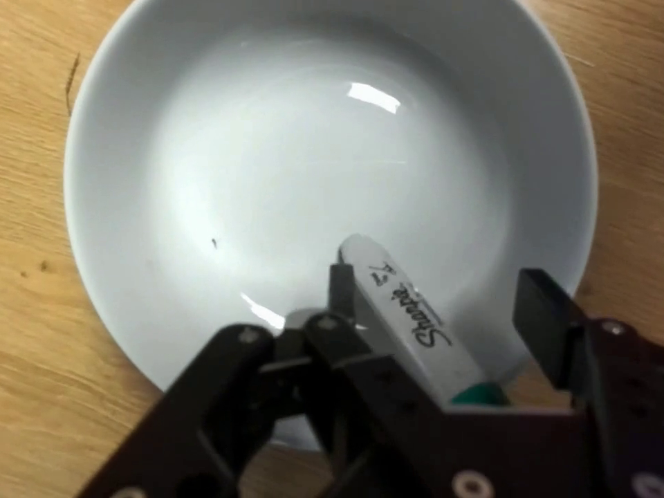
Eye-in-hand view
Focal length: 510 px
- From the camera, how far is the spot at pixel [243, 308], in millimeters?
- 233 mm or so.
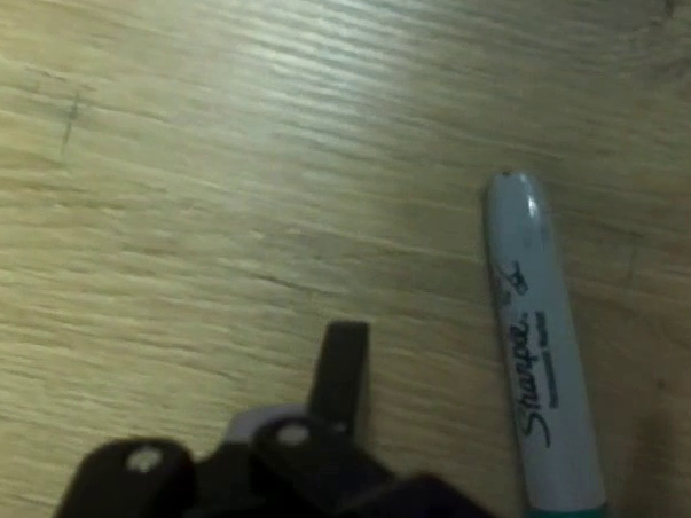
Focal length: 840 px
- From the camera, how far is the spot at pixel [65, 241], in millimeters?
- 224 mm or so.
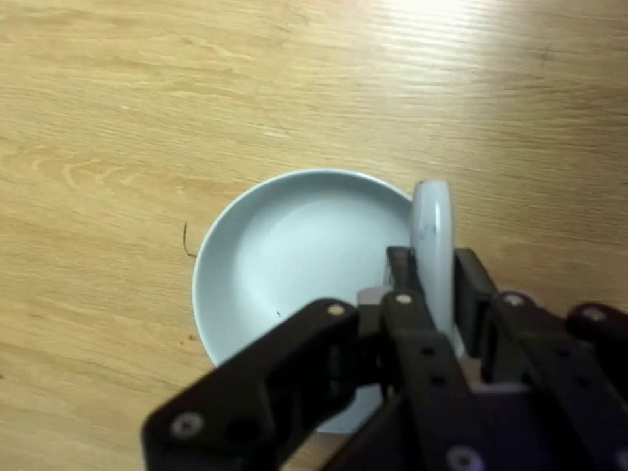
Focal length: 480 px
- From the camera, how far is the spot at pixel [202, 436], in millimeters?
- 82 mm or so.
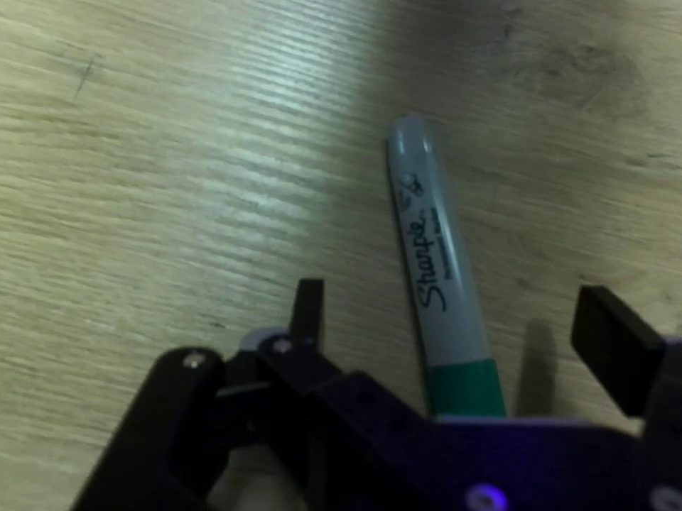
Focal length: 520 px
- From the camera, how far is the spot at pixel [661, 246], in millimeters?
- 197 mm or so.
